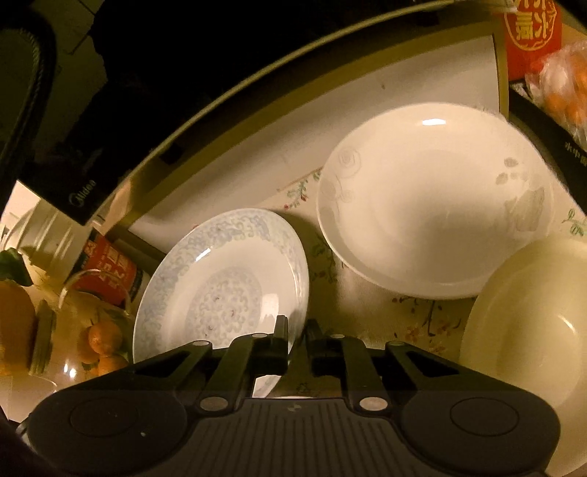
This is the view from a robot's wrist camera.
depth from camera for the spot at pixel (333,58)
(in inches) 7.9
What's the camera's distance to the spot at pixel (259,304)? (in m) 0.181
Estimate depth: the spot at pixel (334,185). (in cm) 21.8
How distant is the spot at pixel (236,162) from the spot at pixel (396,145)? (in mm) 158
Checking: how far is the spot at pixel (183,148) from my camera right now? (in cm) 26.1
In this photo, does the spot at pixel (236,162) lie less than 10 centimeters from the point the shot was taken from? nope
